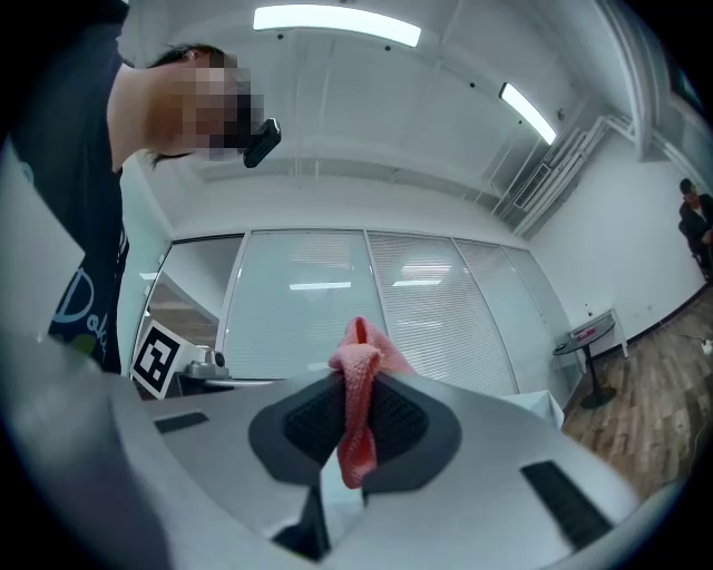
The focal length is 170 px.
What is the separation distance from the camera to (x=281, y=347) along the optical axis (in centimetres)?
93.6

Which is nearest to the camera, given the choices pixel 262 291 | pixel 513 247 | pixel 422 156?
pixel 262 291

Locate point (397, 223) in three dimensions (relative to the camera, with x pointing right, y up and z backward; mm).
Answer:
(421, 697, -1775)

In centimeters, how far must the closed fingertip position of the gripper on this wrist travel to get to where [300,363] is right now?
96.9

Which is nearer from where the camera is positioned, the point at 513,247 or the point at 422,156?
the point at 422,156

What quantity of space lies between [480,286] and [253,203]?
8.566 feet

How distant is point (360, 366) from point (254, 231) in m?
1.701

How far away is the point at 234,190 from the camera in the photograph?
5.379 feet

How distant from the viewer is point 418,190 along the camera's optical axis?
2.368 metres

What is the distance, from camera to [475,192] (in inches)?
96.00

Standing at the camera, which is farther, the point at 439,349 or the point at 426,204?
the point at 426,204

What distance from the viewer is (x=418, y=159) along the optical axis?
195.8 centimetres

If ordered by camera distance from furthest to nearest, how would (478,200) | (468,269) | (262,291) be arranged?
1. (478,200)
2. (468,269)
3. (262,291)

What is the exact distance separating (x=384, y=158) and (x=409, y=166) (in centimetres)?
38.1

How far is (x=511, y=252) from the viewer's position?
7.057ft

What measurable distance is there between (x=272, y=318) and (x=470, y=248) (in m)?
2.252

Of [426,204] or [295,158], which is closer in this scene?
[295,158]

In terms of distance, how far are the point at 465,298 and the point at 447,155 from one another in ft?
6.834

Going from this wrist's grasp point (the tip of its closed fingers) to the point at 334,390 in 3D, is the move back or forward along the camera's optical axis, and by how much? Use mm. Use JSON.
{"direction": "back", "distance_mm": 27}

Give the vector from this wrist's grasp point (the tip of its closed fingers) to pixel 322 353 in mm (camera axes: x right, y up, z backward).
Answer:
(-218, -361, -865)

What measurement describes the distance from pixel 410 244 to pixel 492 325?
1.137 metres

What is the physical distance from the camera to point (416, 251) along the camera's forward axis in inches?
63.65

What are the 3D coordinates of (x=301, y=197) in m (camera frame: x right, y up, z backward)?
(-0.661, 1.008, -1.729)

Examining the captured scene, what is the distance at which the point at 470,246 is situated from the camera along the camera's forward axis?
6.220 ft

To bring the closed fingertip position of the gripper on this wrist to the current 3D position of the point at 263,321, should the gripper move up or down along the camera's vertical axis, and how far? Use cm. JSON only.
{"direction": "down", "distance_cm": 17.8}

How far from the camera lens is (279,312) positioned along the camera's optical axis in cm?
104.8

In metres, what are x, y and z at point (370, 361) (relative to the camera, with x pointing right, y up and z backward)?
(0.006, -0.042, -0.089)
